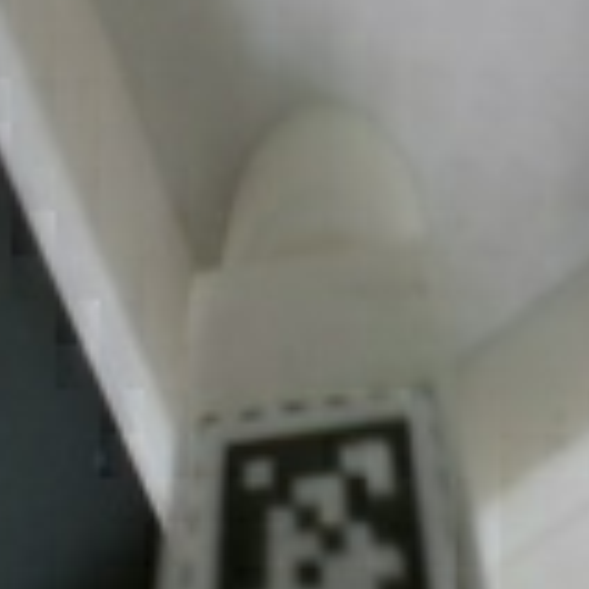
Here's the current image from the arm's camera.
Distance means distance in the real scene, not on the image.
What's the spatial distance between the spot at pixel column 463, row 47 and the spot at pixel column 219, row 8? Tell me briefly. approx 38 millimetres
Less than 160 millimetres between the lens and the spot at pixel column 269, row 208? Yes.
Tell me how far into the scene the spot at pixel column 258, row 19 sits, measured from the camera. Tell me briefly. Depth: 139 millimetres.
